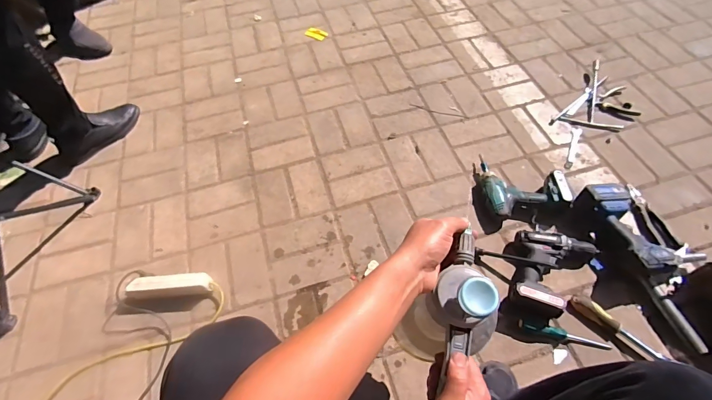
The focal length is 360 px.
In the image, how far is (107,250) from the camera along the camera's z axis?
961 millimetres

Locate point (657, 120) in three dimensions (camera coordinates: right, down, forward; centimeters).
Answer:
(90.7, -23.9, 108.8)

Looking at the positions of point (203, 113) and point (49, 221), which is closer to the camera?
point (49, 221)

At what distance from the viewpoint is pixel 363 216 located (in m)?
0.99

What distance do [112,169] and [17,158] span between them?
0.28m

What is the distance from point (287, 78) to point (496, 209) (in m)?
0.85

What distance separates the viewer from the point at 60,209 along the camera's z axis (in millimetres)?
1025

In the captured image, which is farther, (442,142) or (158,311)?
(442,142)

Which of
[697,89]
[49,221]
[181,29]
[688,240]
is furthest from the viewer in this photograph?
[181,29]

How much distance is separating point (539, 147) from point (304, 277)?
30.70 inches

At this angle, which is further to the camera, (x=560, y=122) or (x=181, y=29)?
(x=181, y=29)

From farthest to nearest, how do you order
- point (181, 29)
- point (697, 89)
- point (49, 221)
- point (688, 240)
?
point (181, 29) > point (697, 89) > point (49, 221) > point (688, 240)

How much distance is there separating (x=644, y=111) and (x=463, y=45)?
62.0 cm

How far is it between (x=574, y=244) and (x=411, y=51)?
86.5 cm

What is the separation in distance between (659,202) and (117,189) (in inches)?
59.11

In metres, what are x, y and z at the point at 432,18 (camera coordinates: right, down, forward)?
(0.303, -0.717, 1.431)

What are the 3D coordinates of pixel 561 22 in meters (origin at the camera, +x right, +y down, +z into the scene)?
(0.801, -0.693, 1.407)

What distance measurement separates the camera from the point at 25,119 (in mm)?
1071

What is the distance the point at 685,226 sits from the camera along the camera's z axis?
2.943 feet

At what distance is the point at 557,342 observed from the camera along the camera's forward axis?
30.39 inches

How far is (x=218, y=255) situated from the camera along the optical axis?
94.3 cm

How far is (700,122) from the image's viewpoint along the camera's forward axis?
3.511ft

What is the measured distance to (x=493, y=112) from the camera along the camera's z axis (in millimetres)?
1157
